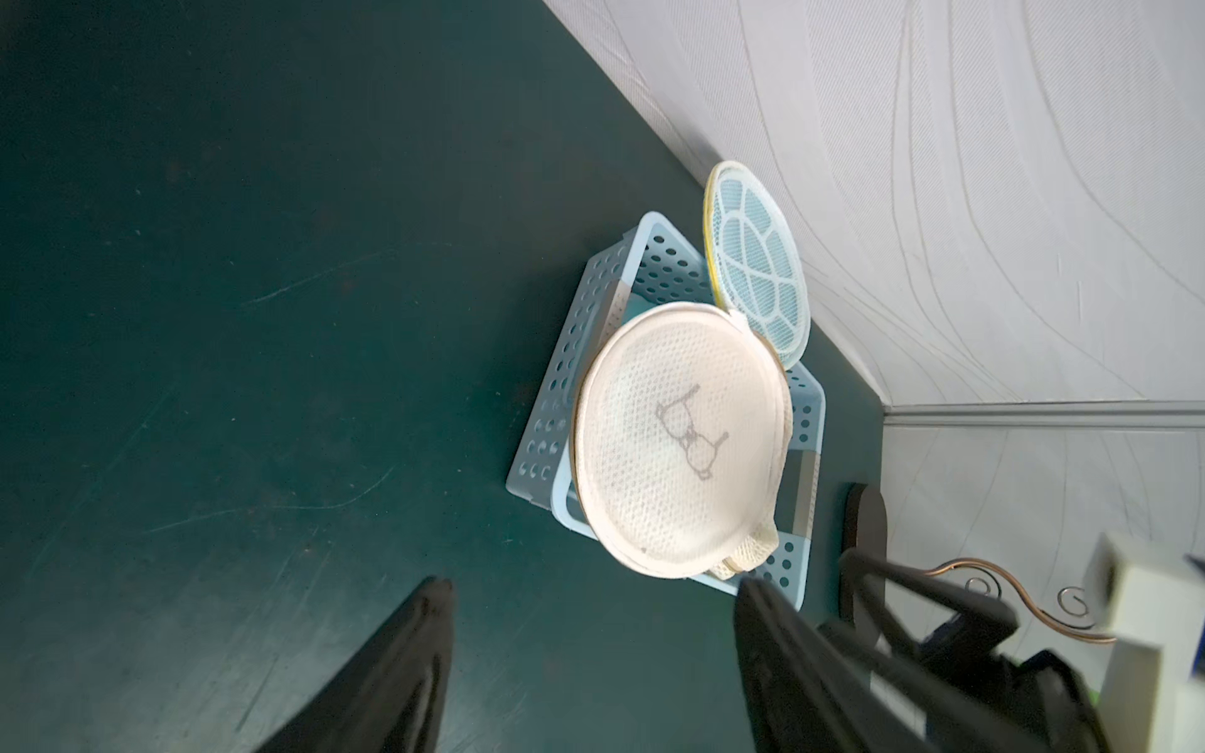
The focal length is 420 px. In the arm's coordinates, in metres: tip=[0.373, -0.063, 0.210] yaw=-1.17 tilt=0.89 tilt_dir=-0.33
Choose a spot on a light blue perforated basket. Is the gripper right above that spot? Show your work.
Light blue perforated basket: at (675, 275)
Spot straight below the gripper: (378, 498)
Offset right in the picture ~ 0.199 m
Offset up in the picture ~ 0.155 m
Picture right, in the arm's axes = (cos(yaw), sin(yaw)) = (cos(-1.17), sin(-1.17)) = (0.390, -0.921)
Picture up, in the arm's axes = (-sin(yaw), cos(yaw)) = (0.921, 0.390)
Move = offset right * picture right + offset up * picture up = 0.199 * (0.390, -0.921) + 0.155 * (0.921, 0.390) = (0.220, -0.123) m
Target = tip + move = (0.373, -0.063) + (0.220, -0.123) = (0.593, -0.186) m
Distance to move = sqrt(0.220**2 + (-0.123)**2) = 0.252 m
Lined up (within 0.02 m)? 0.252 >= 0.02, so no
